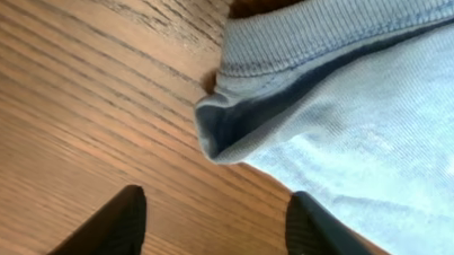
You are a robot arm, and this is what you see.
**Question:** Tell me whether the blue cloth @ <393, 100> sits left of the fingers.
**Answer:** No

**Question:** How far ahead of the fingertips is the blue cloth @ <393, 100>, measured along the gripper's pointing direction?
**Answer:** About 1.1 in

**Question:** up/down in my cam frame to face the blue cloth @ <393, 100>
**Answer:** Up

